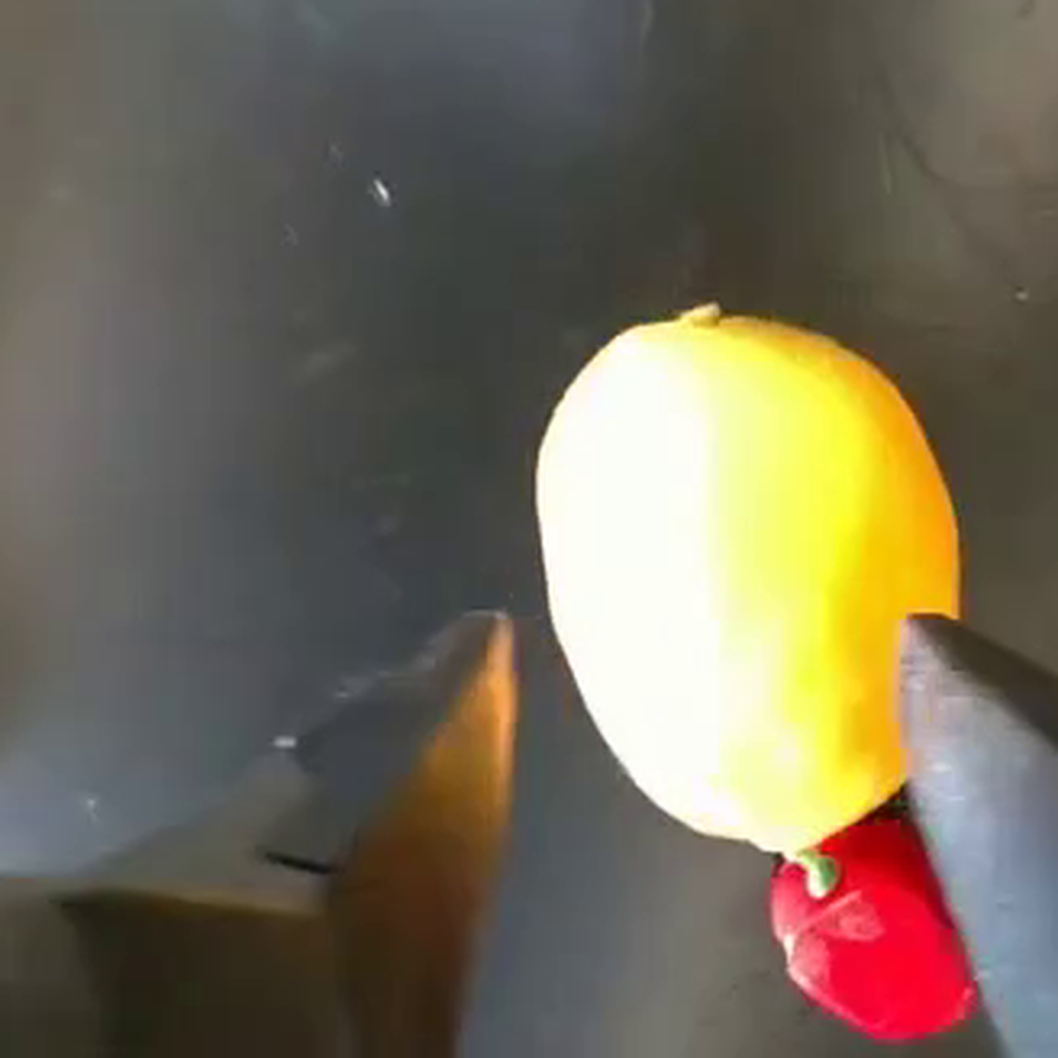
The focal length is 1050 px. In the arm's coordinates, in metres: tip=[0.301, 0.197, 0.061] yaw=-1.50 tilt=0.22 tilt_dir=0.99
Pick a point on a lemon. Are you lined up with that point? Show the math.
Lemon: at (749, 572)
Going straight down, the gripper lands at: (725, 647)
Gap right in the picture ≈ 0.003 m
Gap up in the picture ≈ 0.009 m
Picture right, in the arm's axes = (cos(yaw), sin(yaw)) = (cos(-1.50), sin(-1.50)) = (0.071, -0.997)
Picture up, in the arm's axes = (-sin(yaw), cos(yaw)) = (0.997, 0.071)
Move = gap right · picture right + gap up · picture up = 0.003 · (0.071, -0.997) + 0.009 · (0.997, 0.071) = (0.009, -0.002) m
New position = tip + move = (0.301, 0.197) + (0.009, -0.002) = (0.310, 0.195) m
Length of the move = √(0.009² + (-0.002)²) = 0.009 m
Lined up (within 0.02 m)? 0.009 < 0.02, so yes
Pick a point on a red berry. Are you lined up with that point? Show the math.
Red berry: at (866, 930)
Going straight down, the gripper lands at: (725, 647)
Gap right in the picture ≈ 0.020 m
Gap up in the picture ≈ -0.058 m
Picture right, in the arm's axes = (cos(yaw), sin(yaw)) = (cos(-1.50), sin(-1.50)) = (0.071, -0.997)
Picture up, in the arm's axes = (-sin(yaw), cos(yaw)) = (0.997, 0.071)
Move = gap right · picture right + gap up · picture up = 0.020 · (0.071, -0.997) + (-0.058) · (0.997, 0.071) = (-0.056, -0.024) m
New position = tip + move = (0.301, 0.197) + (-0.056, -0.024) = (0.245, 0.173) m
Length of the move = √((-0.056)² + (-0.024)²) = 0.061 m
Lined up (within 0.02 m)? 0.061 ≥ 0.02, so no
